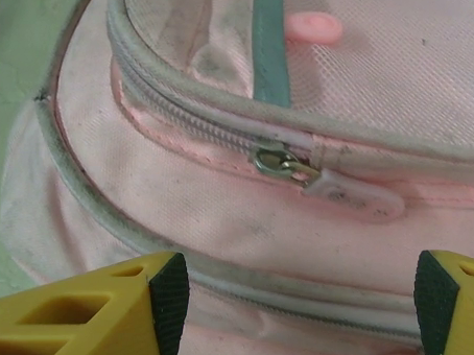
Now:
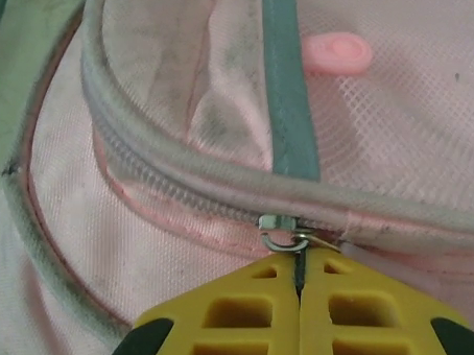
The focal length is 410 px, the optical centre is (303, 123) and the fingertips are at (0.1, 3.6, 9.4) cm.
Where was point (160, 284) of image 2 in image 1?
[159, 191]
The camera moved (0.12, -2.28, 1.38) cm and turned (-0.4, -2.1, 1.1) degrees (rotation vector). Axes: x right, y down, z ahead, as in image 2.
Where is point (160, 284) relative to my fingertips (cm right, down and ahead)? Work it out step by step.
Match in image 1: (159, 191)
Lens distortion: small
Without the rotation = (159, 191) rotated by (0.4, 2.1, -1.1) degrees = (177, 190)
Shift in y = 190 - 284 = -94 px
Pixels from centre = 190 - 123 = 67 px
Depth = (focal length × move down - pixels from centre × move ahead) / shift = (410 × (-2.28) - 67 × 1.38) / (-94) = (-934.8 - 92.46) / (-94) = -1027.26 / (-94) = 10.9 cm
Right of the camera = (x - centre x) × depth / focal length = (160 - 303) × 10.9 / 410 = -3.8 cm
Down from the camera = (y - centre y) × depth / focal length = (284 - 123) × 10.9 / 410 = 4.3 cm
From the fingertips = (right, down, depth) - fingertips = (-3.8, 4.3, 10.9) - (0.1, 3.6, 9.4) = (-3.9, 0.7, 1.5) cm
Between the fingers? maybe
